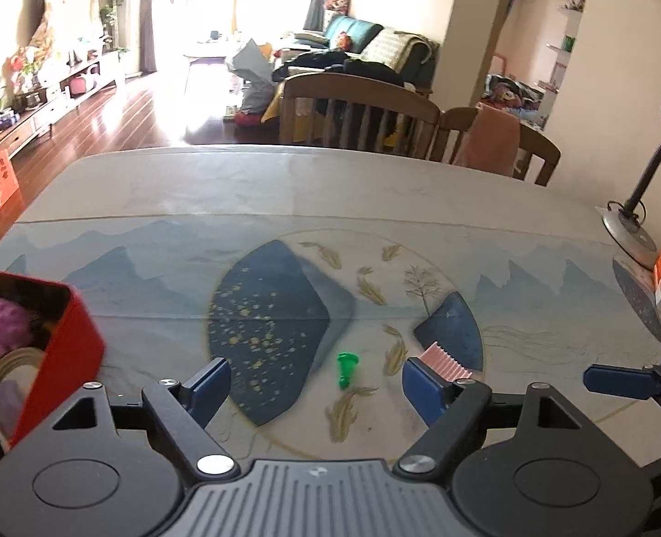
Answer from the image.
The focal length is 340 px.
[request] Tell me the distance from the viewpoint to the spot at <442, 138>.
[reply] 905 mm, roughly.
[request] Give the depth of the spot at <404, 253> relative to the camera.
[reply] Maybe 368 mm.
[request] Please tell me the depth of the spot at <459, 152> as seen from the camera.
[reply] Somewhere near 946 mm.
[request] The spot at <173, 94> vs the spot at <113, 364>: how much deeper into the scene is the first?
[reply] My estimate is 2719 mm.
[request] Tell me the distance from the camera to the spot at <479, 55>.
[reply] 1654 mm from the camera.
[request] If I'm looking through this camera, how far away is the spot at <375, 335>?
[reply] It's roughly 284 mm from the lens.
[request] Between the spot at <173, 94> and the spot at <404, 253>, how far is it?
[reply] Best guess: 3537 mm.
